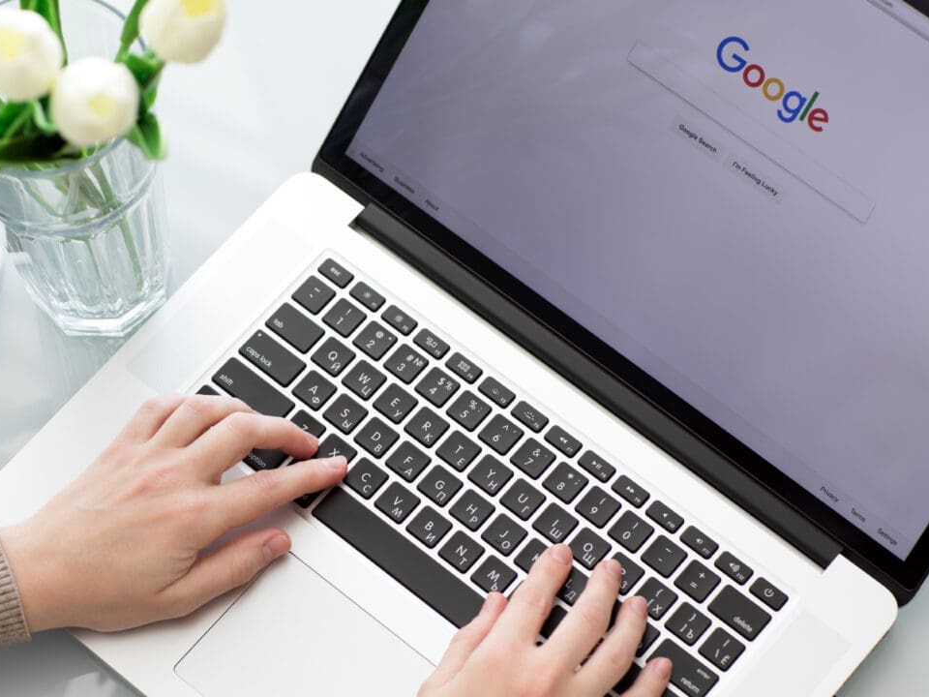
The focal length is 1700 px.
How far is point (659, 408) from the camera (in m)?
0.76
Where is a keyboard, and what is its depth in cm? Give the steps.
Pixel: (486, 481)
Edge pixels: (248, 332), (743, 654)
Apparent span = √((743 - 248)² + (654 - 332)²) = 591 px
Physical span ≈ 26.2 cm
Depth = focal length × physical span / apparent span = 1700 × 26.2 / 591 = 75.4 cm
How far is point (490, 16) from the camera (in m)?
0.74
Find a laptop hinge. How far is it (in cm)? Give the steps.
Pixel: (597, 382)
Edge pixels: (363, 211), (835, 557)
Apparent span = √((835 - 363)² + (557 - 211)²) = 585 px
Physical span ≈ 26.4 cm
Depth = focal length × physical span / apparent span = 1700 × 26.4 / 585 = 76.7 cm
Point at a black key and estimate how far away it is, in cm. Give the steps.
Pixel: (399, 557)
Edge pixels: (323, 500), (476, 615)
Apparent span = √((476 - 323)² + (615 - 500)²) = 191 px
Physical span ≈ 8.4 cm
Depth = focal length × physical span / apparent span = 1700 × 8.4 / 191 = 74.8 cm
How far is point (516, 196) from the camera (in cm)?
75.4
